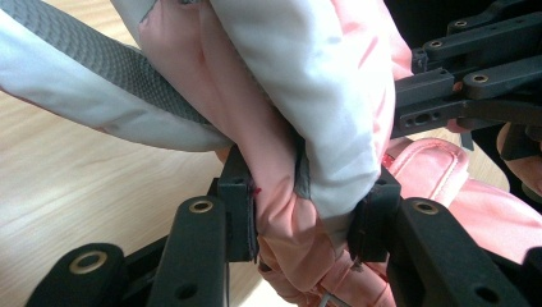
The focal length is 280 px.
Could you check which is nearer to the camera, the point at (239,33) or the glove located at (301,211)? The point at (239,33)
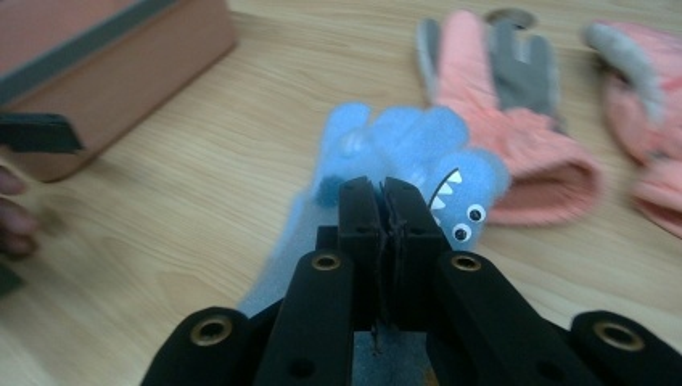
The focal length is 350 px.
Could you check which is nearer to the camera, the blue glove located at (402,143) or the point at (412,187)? The point at (412,187)
